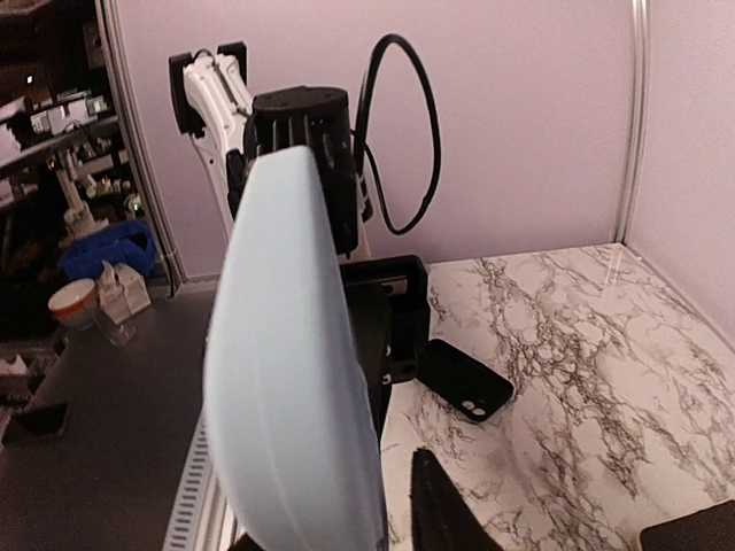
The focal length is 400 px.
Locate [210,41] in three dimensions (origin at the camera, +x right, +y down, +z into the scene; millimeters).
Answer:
(-260, -407, 585)

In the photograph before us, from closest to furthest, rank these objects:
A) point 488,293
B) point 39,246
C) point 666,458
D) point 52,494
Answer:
1. point 666,458
2. point 52,494
3. point 488,293
4. point 39,246

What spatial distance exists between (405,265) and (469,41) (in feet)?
1.990

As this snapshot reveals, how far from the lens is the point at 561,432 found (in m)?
0.408

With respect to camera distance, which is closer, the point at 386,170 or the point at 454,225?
the point at 386,170

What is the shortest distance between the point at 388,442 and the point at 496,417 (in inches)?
5.39

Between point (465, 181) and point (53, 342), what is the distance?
89.4 cm

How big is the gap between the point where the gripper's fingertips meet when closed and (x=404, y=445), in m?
0.371

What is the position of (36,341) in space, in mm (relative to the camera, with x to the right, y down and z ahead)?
(-683, 146, 639)

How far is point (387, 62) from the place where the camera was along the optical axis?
0.626 metres

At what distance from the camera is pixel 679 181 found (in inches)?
22.88

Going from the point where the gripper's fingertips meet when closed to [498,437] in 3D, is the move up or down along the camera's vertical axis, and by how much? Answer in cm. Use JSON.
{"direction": "down", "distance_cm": 14.2}

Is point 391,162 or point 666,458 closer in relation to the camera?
point 666,458

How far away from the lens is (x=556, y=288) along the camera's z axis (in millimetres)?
657

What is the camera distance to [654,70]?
58.2 centimetres

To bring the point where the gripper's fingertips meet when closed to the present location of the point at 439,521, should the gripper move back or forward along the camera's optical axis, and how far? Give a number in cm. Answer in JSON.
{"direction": "back", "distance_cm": 3.1}

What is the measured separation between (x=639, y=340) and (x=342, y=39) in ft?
2.286

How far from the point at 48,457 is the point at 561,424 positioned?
0.710 meters

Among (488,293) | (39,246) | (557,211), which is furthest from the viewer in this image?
(39,246)

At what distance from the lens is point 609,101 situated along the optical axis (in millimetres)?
668

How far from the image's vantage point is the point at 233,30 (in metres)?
0.578

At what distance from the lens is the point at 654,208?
0.675m

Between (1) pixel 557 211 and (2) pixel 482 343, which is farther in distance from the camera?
(1) pixel 557 211

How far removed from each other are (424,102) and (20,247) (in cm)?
288.1

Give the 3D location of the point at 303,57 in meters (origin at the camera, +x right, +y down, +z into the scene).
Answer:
(-0.094, -0.372, 0.614)

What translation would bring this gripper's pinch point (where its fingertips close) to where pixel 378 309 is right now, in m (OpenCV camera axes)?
(0.008, -0.036, 0.079)

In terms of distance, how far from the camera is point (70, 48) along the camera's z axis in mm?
621
